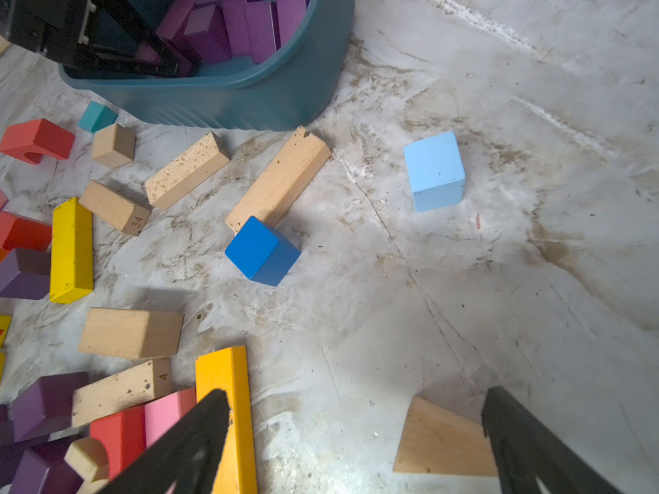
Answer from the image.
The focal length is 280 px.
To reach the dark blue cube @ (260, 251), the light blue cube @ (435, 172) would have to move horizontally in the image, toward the left.
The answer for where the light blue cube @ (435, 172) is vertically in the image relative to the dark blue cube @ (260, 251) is up.
